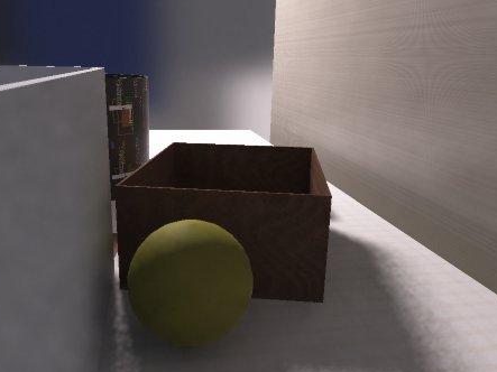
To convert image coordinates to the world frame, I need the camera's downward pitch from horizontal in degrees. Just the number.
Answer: 15
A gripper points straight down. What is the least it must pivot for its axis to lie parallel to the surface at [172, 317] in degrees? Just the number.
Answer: 4
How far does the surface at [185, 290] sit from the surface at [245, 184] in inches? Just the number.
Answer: 10.4
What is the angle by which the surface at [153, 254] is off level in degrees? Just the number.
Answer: 48
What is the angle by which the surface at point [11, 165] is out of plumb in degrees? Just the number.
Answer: 0
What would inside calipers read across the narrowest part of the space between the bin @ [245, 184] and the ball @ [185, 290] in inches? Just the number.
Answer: 0.7
